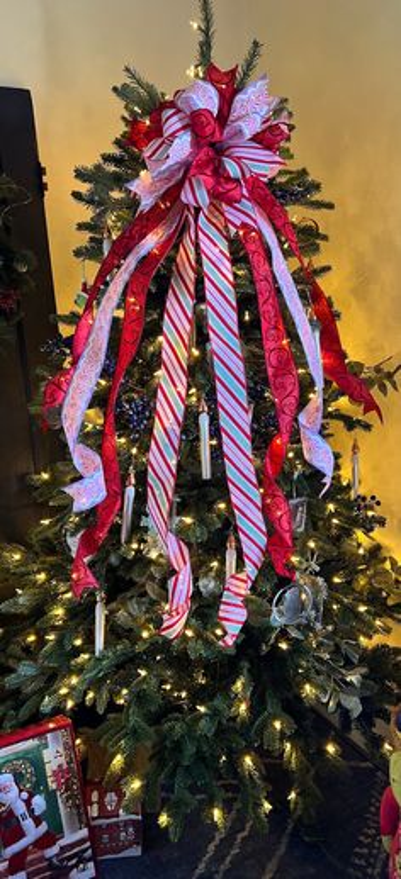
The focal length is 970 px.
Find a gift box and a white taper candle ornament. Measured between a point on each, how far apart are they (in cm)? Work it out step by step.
Gift box: at (112, 823), depth ~ 176.6 cm
White taper candle ornament: at (204, 442), depth ~ 154.9 cm
Difference across the image ~ 71.8 cm
Depth difference = 176.6 - 154.9 = 21.7 cm
Distance = sqrt(difference across the image**2 + depth difference**2) = sqrt(71.8**2 + 21.7**2) = 75.0 cm
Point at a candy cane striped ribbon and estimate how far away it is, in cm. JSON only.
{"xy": [231, 414], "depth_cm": 151.6}
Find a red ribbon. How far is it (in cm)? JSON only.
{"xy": [109, 426], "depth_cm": 151.4}
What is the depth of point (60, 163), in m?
2.23
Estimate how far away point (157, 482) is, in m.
1.55
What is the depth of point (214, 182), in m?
1.47
